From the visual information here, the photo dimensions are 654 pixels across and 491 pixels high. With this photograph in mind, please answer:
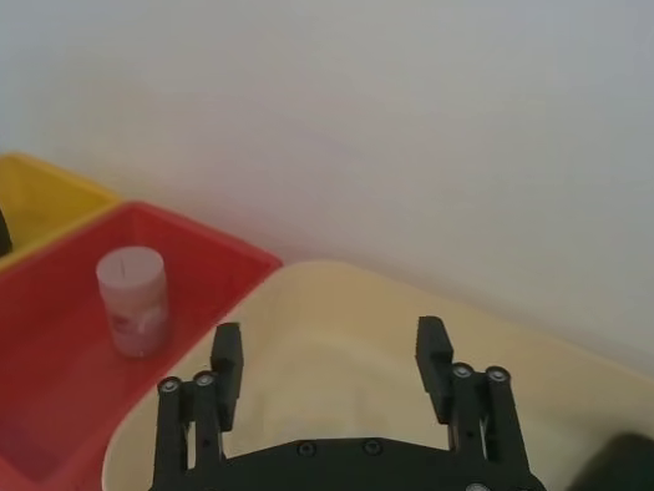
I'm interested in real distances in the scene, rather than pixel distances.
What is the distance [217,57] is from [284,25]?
2.89 inches

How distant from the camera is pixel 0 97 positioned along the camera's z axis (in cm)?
56.3

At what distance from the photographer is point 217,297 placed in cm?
45.9

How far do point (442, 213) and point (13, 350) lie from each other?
36.1 cm

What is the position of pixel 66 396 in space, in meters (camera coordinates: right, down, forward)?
(-0.194, 0.113, 0.362)

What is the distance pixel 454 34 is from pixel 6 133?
0.555m

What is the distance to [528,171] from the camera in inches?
13.61

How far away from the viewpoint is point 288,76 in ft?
1.274

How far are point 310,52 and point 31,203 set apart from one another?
0.366m

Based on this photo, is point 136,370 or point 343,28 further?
point 136,370

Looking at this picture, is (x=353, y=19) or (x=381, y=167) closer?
(x=353, y=19)

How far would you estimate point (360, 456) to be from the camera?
0.363 ft

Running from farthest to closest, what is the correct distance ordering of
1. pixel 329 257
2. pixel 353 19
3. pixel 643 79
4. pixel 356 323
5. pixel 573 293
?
pixel 329 257 > pixel 356 323 > pixel 573 293 > pixel 353 19 > pixel 643 79

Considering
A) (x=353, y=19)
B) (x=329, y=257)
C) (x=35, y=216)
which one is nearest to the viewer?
(x=353, y=19)

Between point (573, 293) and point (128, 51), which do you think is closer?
point (573, 293)

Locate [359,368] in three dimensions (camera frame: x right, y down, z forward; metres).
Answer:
(0.027, 0.103, 0.420)

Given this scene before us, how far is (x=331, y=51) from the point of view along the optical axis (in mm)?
363

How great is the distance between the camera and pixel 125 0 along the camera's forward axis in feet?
1.378

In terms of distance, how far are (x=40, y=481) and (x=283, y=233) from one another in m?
0.270

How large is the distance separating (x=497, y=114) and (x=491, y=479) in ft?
0.917

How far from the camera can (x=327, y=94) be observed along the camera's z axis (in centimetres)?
38.2

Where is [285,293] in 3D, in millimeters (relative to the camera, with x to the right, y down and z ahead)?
(-34, 39, 405)

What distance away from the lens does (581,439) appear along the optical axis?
380mm
